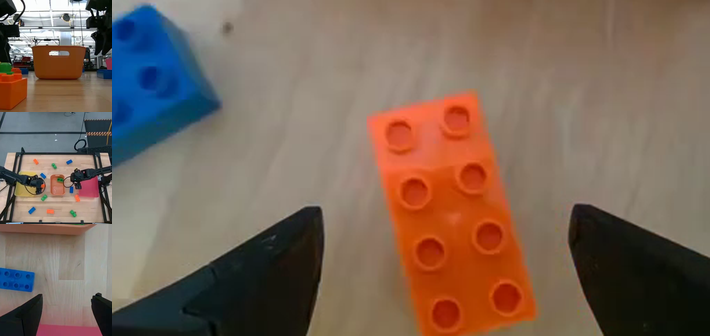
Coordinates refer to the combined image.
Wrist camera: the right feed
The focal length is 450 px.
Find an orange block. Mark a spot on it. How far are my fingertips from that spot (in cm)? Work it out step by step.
Where the fingertips would meet: at (445, 232), depth ≈ 11.0 cm
Orange block: at (451, 217), depth ≈ 11.7 cm
Forward = object depth - fingertip depth = 11.7 - 11.0 = 0.7 cm
Right of the fingertips ≈ 0.2 cm
Down from the fingertips ≈ -0.2 cm
Straight-line distance = sqrt(forward^2 + right^2 + down^2) = sqrt(0.7^2 + 0.2^2 + (-0.2)^2) = 0.8 cm
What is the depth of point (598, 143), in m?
0.141
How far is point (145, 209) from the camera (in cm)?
14.0
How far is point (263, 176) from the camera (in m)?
0.141
